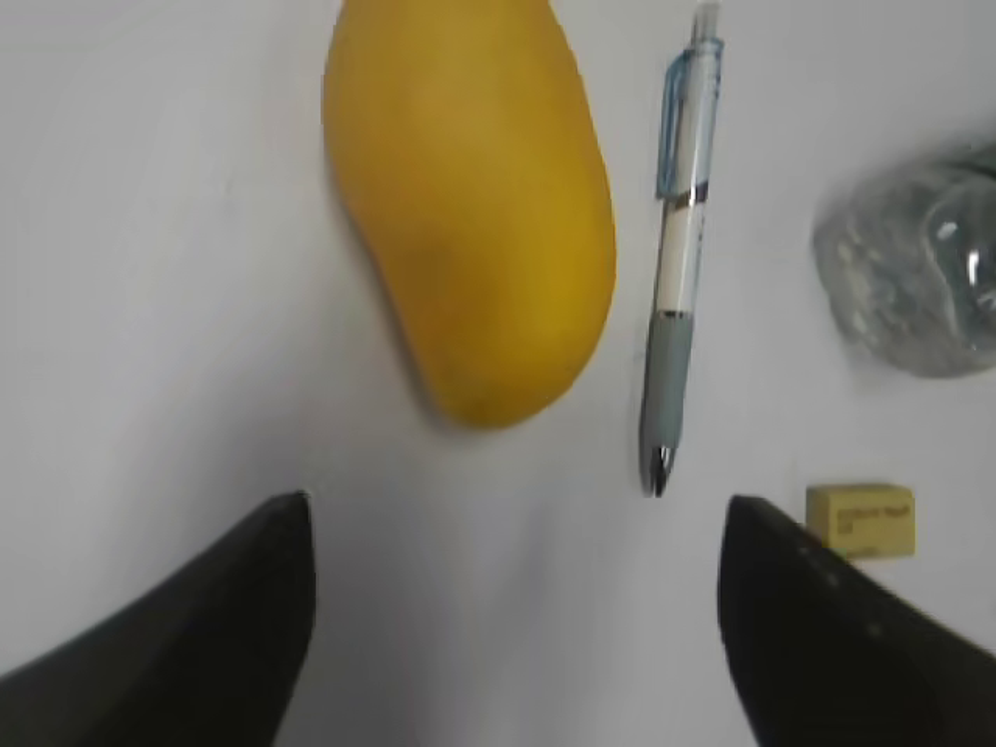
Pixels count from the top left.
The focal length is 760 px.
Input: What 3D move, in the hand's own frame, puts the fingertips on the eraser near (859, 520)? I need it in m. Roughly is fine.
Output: Go 0.11 m right, 0.07 m down and 0.11 m forward.
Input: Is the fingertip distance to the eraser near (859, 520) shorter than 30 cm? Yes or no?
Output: Yes.
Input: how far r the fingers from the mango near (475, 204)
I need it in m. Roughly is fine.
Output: roughly 0.08 m
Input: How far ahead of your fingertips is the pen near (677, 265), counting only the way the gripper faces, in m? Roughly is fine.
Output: Still 0.12 m.
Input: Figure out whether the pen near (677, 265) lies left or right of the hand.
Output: I'm going with right.
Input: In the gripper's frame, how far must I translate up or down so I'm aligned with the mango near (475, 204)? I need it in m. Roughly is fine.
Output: The TCP, moving up or down in the gripper frame to center on the mango near (475, 204), needs to go 0.04 m up.
